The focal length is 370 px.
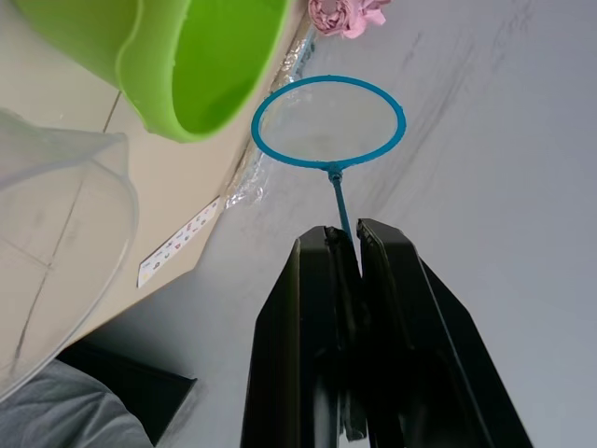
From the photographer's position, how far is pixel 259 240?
764 mm

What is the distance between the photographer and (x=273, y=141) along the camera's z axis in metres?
0.18

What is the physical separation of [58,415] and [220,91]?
2.118ft

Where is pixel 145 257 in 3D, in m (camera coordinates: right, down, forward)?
(-0.232, 0.056, 0.556)

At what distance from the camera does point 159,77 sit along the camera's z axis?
150mm

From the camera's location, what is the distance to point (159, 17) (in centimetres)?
13.6

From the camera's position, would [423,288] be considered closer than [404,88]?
Yes

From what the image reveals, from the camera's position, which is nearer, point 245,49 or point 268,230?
point 245,49

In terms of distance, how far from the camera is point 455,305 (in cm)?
6.4

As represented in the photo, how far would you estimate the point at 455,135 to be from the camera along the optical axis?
652 mm

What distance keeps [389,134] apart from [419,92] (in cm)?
53.8

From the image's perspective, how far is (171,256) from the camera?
25.50 inches

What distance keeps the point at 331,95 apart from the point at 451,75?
0.54 m

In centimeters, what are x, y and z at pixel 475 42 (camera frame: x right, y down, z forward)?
(30.1, -30.1, 61.6)

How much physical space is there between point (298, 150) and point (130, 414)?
29.13 inches

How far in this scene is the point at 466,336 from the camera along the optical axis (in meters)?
0.06

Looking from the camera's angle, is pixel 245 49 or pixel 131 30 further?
pixel 245 49

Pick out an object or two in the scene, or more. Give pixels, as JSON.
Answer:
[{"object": "net", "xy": [329, 120]}]
